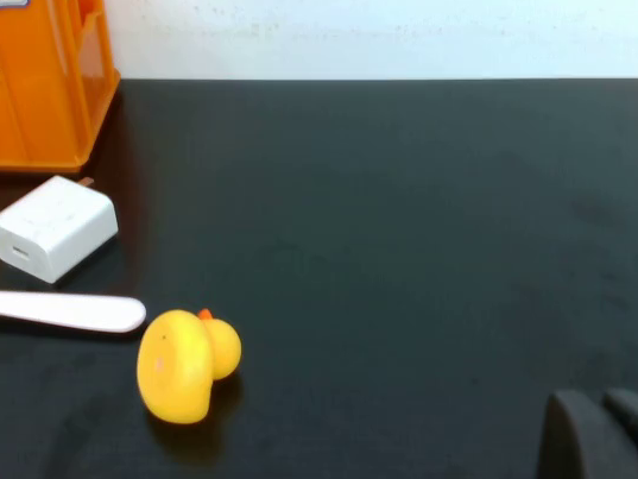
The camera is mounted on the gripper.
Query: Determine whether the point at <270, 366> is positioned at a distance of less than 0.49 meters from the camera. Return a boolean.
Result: true
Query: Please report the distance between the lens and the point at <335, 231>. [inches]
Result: 16.8 inches
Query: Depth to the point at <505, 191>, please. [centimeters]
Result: 46.1 centimeters
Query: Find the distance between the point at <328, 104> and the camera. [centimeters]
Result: 54.2 centimeters
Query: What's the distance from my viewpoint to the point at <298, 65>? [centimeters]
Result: 56.4 centimeters
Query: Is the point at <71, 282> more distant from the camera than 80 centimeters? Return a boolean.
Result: false
